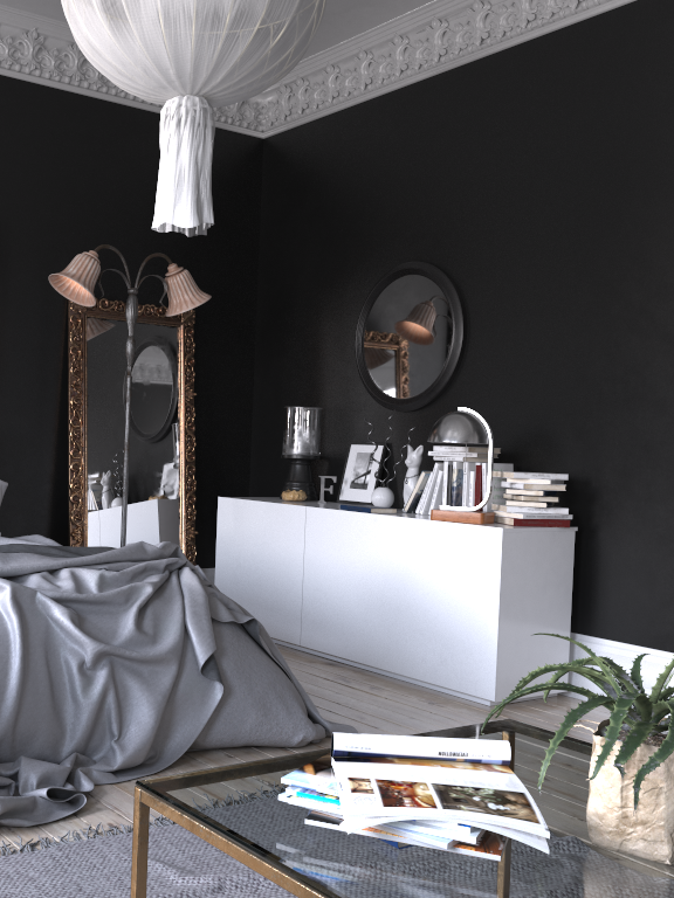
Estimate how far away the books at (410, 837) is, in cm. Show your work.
Edges: (306, 815), (503, 849)
True span ≈ 34.7 cm
Span in the image = √((503 − 306)² + (849 − 815)²) = 200 px
Focal length ≈ 1040 px
Distance = focal length × true span / span in the image = 1040 × 34.7 / 200 = 180.4 cm
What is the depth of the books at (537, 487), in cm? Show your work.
Edges: (501, 485), (566, 488)
True span ≈ 33.0 cm
Span in the image = √((566 − 501)² + (488 − 485)²) = 65 px
Distance = focal length × true span / span in the image = 1040 × 33.0 / 65 = 528.0 cm
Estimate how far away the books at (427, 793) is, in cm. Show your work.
Edges: (332, 766), (534, 800)
True span ≈ 35.2 cm
Span in the image = √((534 − 332)² + (800 − 766)²) = 205 px
Distance = focal length × true span / span in the image = 1040 × 35.2 / 205 = 178.6 cm
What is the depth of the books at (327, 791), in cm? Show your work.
Edges: (282, 776), (438, 819)
True span ≈ 28.7 cm
Span in the image = √((438 − 282)² + (819 − 776)²) = 162 px
Distance = focal length × true span / span in the image = 1040 × 28.7 / 162 = 184.2 cm
